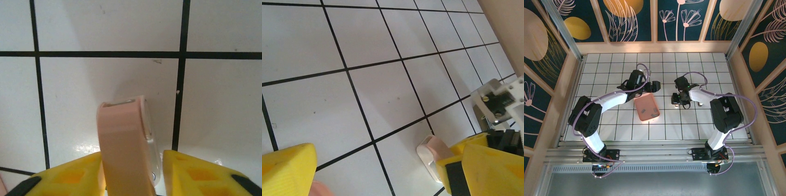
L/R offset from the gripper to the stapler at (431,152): right by 2.2 inches
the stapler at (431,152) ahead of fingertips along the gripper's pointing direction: 4.1 inches
